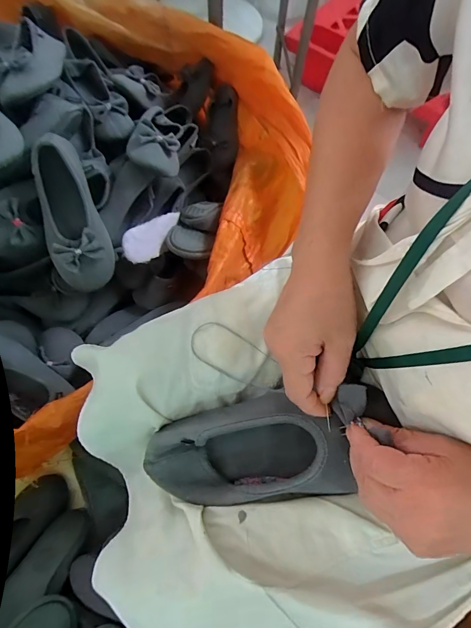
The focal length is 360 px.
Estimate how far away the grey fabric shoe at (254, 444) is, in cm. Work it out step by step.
Edges: (148, 443), (397, 420)
True size across the line of sight ≈ 23.1 cm
Apparent size = sqrt((397 - 148)^2 + (443 - 420)^2) = 250 px
Distance from the camera = focal length * true size / apparent size = 360 * 23.1 / 250 = 33.3 cm
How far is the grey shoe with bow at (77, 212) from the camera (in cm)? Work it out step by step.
Edges: (38, 140), (96, 290)
True size across the line of sight ≈ 25.7 cm
Apparent size = sqrt((96 - 38)^2 + (290 - 140)^2) = 161 px
Distance from the camera = focal length * true size / apparent size = 360 * 25.7 / 161 = 57.5 cm
